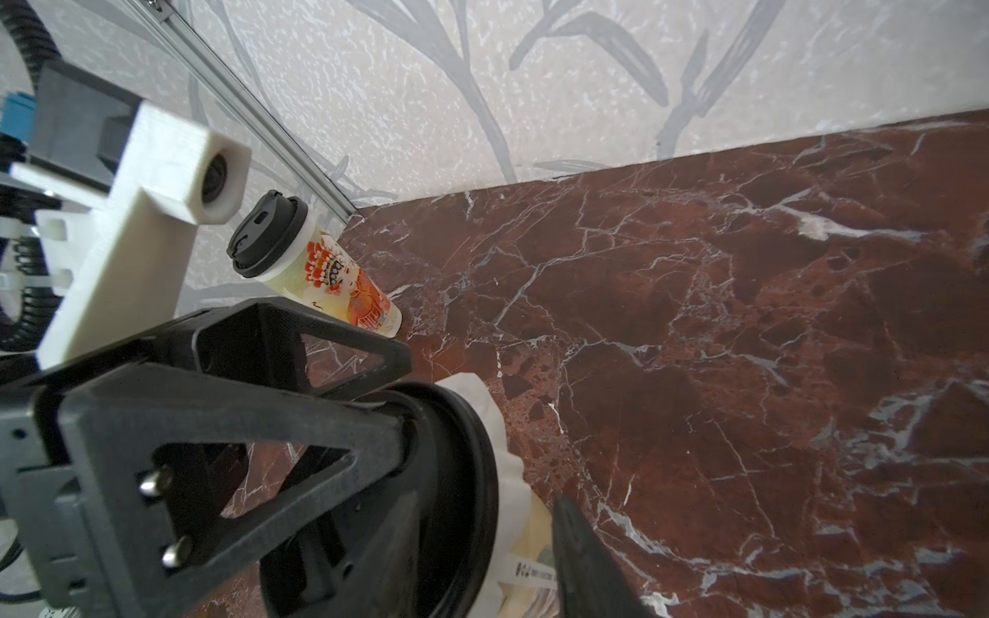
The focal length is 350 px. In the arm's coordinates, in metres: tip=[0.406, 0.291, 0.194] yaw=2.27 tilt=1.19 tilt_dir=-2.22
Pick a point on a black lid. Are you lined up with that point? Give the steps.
Black lid: at (266, 233)
Going straight down, the gripper lands at: (620, 566)
Gap right in the image: about -0.222 m
Gap up in the image: about 0.223 m
Image right, in the arm's axes = (cos(yaw), sin(yaw)) = (cos(2.27), sin(2.27)) = (-0.644, 0.765)
Image up, in the arm's axes = (-sin(yaw), cos(yaw)) = (-0.765, -0.644)
Move = gap right * image right + gap up * image up = -0.222 * (-0.644, 0.765) + 0.223 * (-0.765, -0.644) = (-0.028, -0.313) m
New position = tip + move = (0.406, 0.291) + (-0.028, -0.313) = (0.378, -0.022) m
Length of the move = sqrt((-0.028)^2 + (-0.313)^2) = 0.314 m
Lined up (within 0.02 m)? 0.314 >= 0.02, so no
